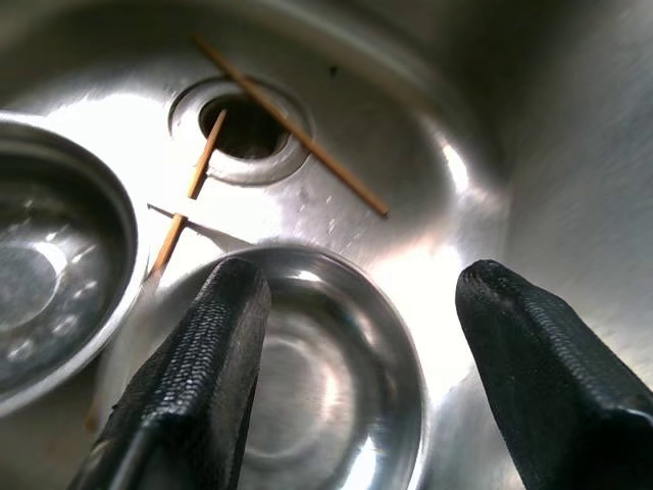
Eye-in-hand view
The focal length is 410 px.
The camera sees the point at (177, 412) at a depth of 5.6 centimetres.
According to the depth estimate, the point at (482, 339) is 8.9 centimetres from the camera.
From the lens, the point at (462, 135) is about 32.1 centimetres away.
